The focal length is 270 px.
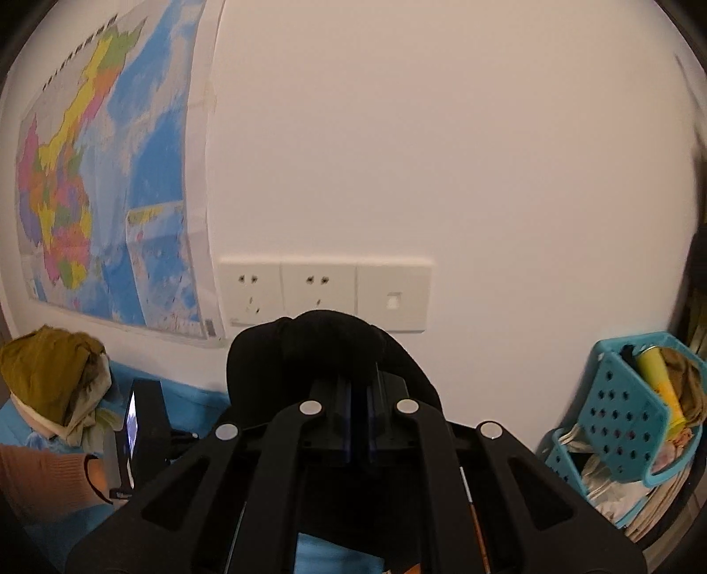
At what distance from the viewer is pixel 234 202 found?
275mm

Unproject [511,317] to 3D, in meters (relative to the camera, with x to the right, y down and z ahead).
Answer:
(0.198, 0.041, 0.306)

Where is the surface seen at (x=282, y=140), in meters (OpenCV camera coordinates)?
(-0.077, -0.152, 0.249)

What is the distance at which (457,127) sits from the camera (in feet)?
0.765

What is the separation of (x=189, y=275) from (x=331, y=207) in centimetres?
21.0

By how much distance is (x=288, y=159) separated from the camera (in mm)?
257

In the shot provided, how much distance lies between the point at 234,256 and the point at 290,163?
12.6 centimetres

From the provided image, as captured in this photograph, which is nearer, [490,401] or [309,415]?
[309,415]

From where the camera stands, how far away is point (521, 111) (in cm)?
21.6

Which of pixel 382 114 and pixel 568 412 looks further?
pixel 568 412

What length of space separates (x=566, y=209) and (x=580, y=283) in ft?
0.355

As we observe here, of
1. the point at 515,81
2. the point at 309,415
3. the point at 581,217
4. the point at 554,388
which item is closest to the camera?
the point at 309,415

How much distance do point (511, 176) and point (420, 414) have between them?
27.9 centimetres

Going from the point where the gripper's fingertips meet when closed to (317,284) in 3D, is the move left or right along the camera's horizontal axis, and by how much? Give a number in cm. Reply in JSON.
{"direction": "left", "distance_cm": 4.4}

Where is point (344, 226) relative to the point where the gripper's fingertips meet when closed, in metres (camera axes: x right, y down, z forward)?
(-0.013, -0.097, 0.149)

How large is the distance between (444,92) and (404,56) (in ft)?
0.190

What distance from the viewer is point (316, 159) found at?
0.256 metres

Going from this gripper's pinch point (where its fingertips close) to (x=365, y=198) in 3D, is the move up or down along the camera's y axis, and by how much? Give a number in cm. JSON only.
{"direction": "up", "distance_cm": 12.5}

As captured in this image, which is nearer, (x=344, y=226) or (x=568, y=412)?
(x=344, y=226)

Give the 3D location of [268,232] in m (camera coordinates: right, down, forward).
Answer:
(-0.097, -0.059, 0.285)

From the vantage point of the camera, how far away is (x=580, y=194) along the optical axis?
239 mm

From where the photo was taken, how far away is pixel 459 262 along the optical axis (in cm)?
28.5

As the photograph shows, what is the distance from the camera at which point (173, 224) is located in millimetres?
287

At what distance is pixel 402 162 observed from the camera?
0.252 meters

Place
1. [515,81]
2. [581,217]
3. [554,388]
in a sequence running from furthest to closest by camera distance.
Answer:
1. [554,388]
2. [581,217]
3. [515,81]

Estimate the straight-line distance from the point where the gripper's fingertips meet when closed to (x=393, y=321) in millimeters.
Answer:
190

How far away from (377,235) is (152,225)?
0.302m
